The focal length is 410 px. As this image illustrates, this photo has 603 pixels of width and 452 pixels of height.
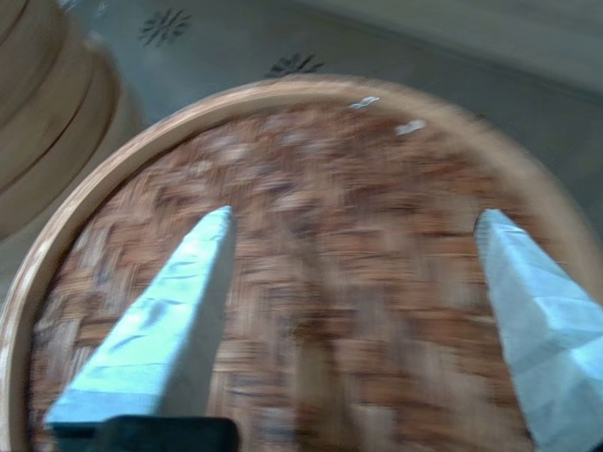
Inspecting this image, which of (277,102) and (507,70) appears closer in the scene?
(277,102)

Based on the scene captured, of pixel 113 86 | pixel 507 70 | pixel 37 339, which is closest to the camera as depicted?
pixel 37 339

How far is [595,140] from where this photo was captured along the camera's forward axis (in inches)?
19.27

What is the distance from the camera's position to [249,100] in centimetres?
25.0

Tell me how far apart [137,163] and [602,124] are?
1.829ft

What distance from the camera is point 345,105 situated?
0.24 meters

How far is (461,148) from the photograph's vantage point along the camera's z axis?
208mm

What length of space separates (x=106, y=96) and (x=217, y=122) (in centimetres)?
18.4

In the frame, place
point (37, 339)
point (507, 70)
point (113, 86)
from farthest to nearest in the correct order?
1. point (507, 70)
2. point (113, 86)
3. point (37, 339)

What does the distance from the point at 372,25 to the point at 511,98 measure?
24.9cm

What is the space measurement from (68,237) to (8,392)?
80 mm

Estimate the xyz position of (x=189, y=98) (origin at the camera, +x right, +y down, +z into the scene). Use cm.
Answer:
(-17.3, -19.7, 63.6)

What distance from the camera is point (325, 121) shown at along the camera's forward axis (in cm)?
23.7

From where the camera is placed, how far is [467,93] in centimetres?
56.4

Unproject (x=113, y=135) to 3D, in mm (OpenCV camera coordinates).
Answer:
(-172, -83, 378)

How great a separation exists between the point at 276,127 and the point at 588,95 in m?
0.51

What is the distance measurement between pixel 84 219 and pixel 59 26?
193 mm

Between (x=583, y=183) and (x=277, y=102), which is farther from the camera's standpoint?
(x=583, y=183)

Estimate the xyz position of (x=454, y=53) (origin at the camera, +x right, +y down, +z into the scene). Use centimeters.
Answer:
(23.3, -26.2, 60.2)

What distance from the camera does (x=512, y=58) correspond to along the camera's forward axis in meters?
0.58

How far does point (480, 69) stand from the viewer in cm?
58.0

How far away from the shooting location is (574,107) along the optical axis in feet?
1.71
